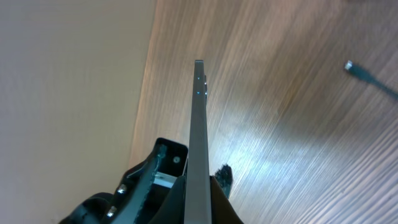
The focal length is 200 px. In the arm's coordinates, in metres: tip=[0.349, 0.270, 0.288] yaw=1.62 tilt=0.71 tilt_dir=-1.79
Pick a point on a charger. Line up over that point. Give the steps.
Charger: pixel (365, 75)
Where the gripper would land: (318, 97)
Gap right in the image ~ 0.052 m
Gap up in the image ~ 0.037 m
Image right, in the arm's axes = (cos(yaw), sin(yaw)) = (cos(1.62), sin(1.62)) = (-0.049, 0.999)
Image up, in the arm's axes = (-sin(yaw), cos(yaw)) = (-0.999, -0.049)
Move = gap right * image right + gap up * image up = 0.052 * (-0.049, 0.999) + 0.037 * (-0.999, -0.049) = (-0.040, 0.050) m
Goal = tip + move = (0.349, 0.270) + (-0.040, 0.050) = (0.309, 0.320) m
Distance to move = sqrt((-0.040)**2 + 0.050**2) = 0.064 m
Lined up before moving (within 0.02 m)? 0.064 >= 0.02, so no
